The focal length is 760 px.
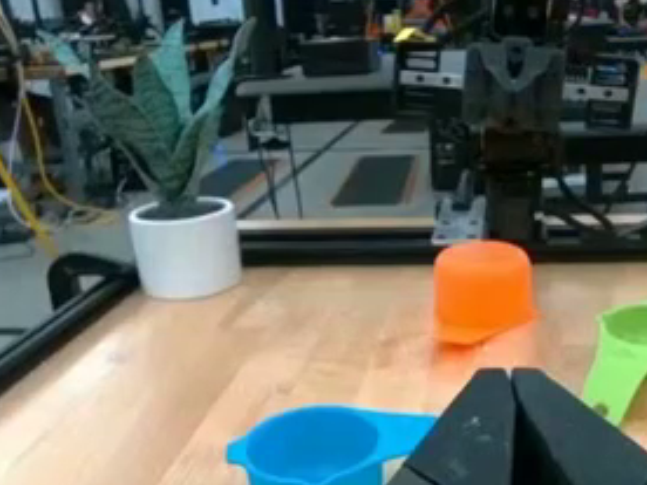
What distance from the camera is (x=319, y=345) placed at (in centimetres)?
60.1

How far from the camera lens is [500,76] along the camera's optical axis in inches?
21.06

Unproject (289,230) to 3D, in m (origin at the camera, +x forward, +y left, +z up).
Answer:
(0.867, 0.034, 0.012)

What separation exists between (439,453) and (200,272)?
66.4cm

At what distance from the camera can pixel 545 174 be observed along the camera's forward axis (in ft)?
2.378

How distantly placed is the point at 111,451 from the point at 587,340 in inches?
13.52

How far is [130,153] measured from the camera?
713mm

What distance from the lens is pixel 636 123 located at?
1117mm

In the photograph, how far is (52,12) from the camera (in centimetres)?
526.5

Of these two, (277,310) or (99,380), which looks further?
(277,310)

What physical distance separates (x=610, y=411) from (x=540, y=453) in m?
0.396

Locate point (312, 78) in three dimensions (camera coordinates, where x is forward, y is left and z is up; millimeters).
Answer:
(1246, 12, 261)

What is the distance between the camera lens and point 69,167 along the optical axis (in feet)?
15.611

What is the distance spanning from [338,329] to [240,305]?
0.117 metres

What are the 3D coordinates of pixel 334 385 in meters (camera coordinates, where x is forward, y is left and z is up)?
(0.531, -0.009, -0.100)

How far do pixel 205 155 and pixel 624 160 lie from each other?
0.695 m

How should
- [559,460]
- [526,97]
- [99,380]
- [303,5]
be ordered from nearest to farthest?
[559,460]
[526,97]
[99,380]
[303,5]

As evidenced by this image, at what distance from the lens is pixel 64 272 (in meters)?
0.768

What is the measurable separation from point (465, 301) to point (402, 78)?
0.176m

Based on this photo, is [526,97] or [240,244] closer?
[526,97]

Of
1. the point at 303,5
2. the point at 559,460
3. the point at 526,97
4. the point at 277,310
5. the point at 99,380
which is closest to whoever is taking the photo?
the point at 559,460

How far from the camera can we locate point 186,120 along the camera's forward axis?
0.724m

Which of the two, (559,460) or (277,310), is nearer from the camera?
(559,460)
